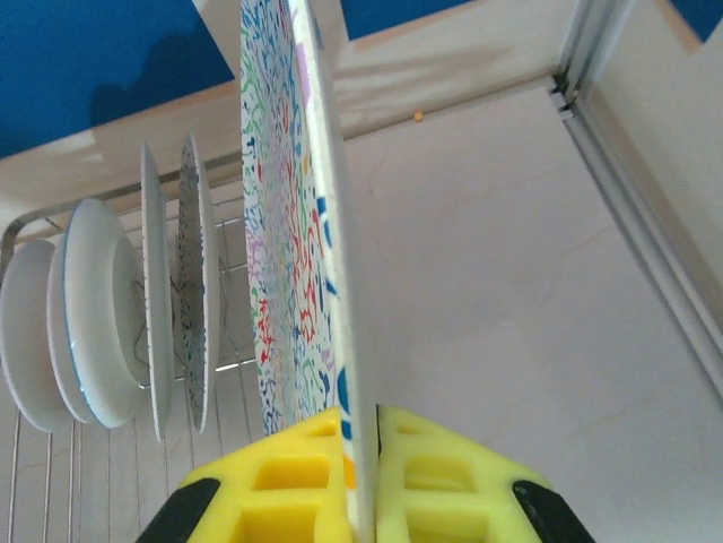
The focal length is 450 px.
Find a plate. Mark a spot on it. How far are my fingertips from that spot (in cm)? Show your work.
Where the fingertips would meet: pixel (365, 430), depth ≈ 9.4 cm
Plate: pixel (24, 338), depth ≈ 34.8 cm
Forward = object depth - fingertip depth = 34.8 - 9.4 = 25.4 cm
Right of the fingertips ≈ -26.7 cm
Down from the fingertips ≈ 2.0 cm
Total distance = √(forward² + right² + down²) = √(25.4² + (-26.7)² + 2.0²) = 36.9 cm
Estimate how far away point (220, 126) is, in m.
0.510
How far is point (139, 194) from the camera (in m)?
0.576
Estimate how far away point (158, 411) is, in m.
0.300
